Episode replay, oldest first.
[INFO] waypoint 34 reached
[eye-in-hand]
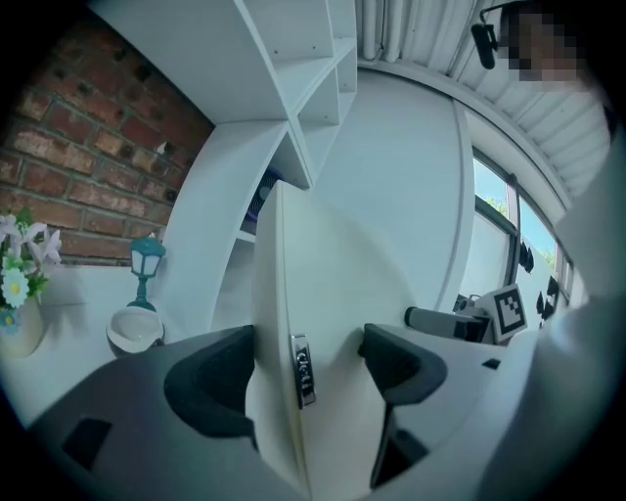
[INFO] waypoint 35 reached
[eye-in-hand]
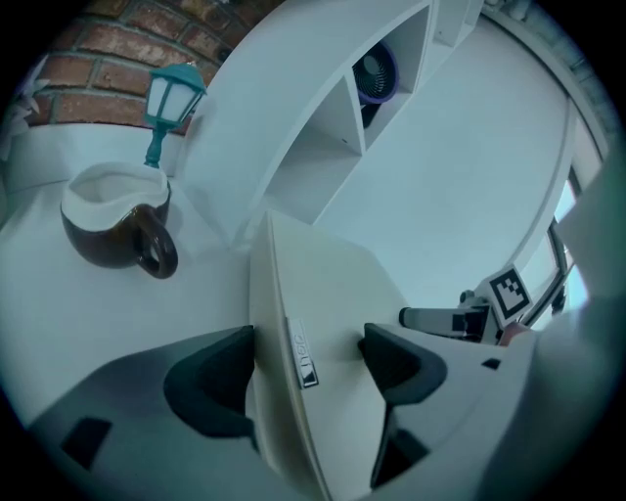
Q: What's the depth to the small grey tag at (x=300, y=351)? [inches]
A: around 2.5 inches
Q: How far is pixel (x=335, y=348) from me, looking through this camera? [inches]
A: around 3.0 inches
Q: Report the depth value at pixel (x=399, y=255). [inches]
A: around 20.2 inches
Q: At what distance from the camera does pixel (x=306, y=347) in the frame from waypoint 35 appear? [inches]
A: around 2.6 inches
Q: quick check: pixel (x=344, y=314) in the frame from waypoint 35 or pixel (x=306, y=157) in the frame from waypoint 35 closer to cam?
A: pixel (x=344, y=314) in the frame from waypoint 35
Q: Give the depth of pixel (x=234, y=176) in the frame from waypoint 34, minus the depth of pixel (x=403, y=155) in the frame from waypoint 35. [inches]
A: -6.9 inches
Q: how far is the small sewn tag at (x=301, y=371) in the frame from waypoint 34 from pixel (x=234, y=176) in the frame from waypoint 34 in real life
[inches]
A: around 12.4 inches
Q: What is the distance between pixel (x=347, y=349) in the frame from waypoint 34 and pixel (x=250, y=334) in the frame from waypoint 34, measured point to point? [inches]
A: around 2.3 inches
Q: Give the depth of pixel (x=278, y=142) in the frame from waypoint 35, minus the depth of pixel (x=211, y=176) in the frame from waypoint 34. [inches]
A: -5.3 inches
